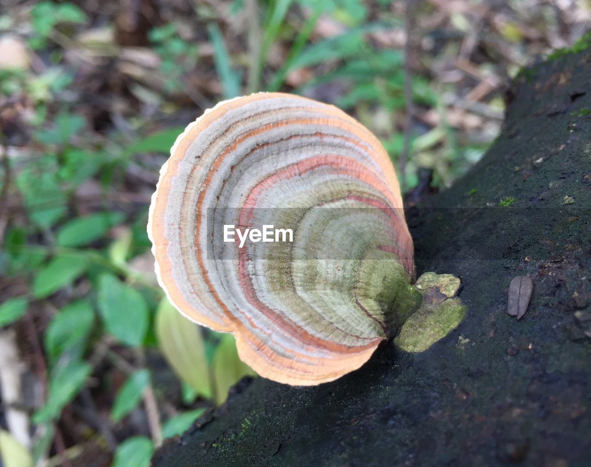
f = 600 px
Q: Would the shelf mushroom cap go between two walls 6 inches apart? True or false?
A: True.
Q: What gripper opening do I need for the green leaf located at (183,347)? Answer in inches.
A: 0.7 inches.
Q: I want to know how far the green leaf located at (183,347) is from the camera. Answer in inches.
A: 10.0 inches.
